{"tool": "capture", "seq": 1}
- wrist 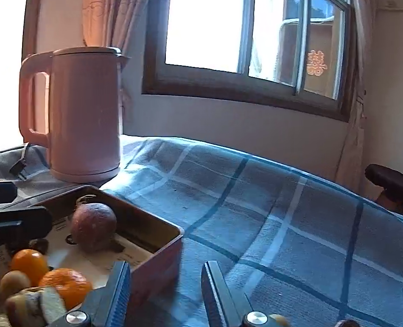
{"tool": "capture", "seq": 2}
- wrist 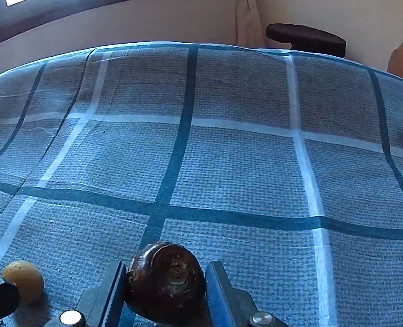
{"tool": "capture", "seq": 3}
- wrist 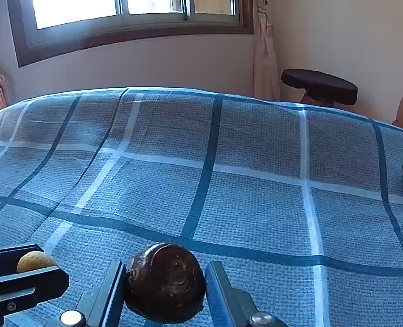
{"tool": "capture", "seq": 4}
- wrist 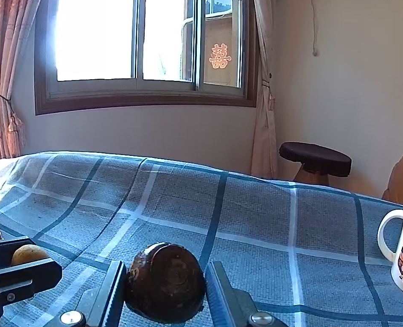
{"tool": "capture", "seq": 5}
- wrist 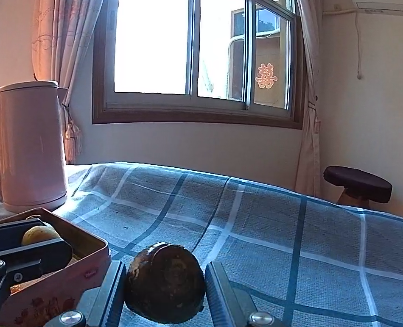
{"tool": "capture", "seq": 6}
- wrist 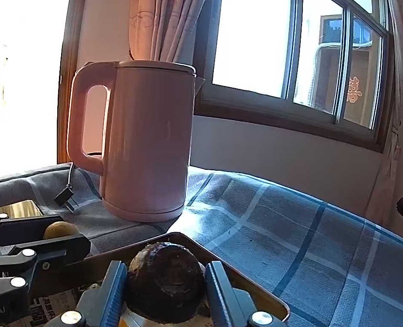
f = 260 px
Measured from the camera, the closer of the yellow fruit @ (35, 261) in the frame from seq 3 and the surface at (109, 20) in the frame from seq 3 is the yellow fruit @ (35, 261) in the frame from seq 3.
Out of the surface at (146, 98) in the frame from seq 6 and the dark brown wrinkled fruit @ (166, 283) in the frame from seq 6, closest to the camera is the dark brown wrinkled fruit @ (166, 283) in the frame from seq 6.
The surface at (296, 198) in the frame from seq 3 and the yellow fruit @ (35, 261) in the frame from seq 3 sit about 22 centimetres from each other.
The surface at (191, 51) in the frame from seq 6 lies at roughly 107 centimetres from the camera.
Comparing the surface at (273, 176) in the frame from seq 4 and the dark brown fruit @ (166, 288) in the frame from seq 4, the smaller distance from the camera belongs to the dark brown fruit @ (166, 288) in the frame from seq 4.
